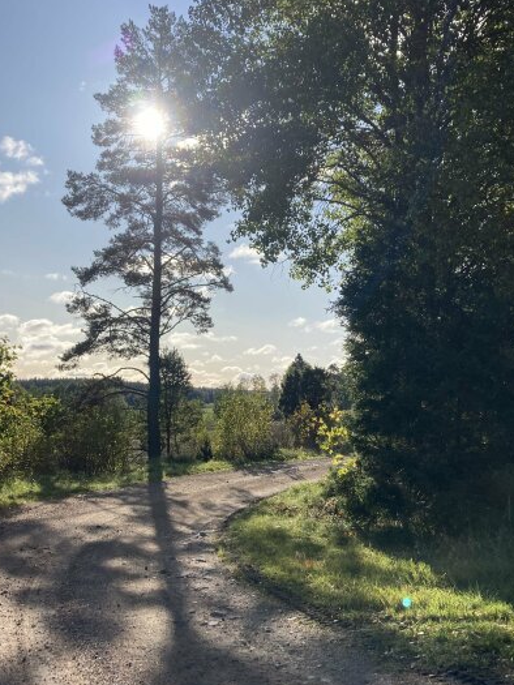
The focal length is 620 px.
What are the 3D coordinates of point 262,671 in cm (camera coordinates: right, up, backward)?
(5, -269, -494)

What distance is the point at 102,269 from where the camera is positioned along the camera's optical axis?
78.3 ft

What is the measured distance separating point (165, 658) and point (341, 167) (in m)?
11.3

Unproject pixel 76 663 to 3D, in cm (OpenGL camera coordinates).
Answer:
(-150, -267, -506)

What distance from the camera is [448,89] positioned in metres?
10.8

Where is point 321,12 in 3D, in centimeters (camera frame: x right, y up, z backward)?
(126, 642, -1226)

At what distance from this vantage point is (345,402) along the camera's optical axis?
496 inches

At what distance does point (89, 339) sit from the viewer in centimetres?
2382

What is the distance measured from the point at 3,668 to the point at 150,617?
5.66 feet

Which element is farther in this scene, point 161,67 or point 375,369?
point 161,67

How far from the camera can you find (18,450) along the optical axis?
62.3ft

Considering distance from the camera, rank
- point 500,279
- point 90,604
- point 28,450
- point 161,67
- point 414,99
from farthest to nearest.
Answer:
point 161,67, point 28,450, point 414,99, point 500,279, point 90,604

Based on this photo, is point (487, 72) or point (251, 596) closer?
point (251, 596)

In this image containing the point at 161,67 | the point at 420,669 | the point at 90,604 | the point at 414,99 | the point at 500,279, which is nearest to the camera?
the point at 420,669

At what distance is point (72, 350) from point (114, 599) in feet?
57.3

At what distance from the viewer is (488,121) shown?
9.92 m

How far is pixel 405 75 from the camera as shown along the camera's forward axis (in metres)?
12.3

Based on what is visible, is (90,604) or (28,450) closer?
(90,604)

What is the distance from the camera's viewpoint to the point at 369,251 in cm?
1169

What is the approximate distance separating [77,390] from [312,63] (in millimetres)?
15787

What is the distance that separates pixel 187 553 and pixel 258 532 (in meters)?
1.60

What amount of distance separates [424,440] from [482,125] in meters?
5.16

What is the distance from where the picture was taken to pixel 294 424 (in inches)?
1313
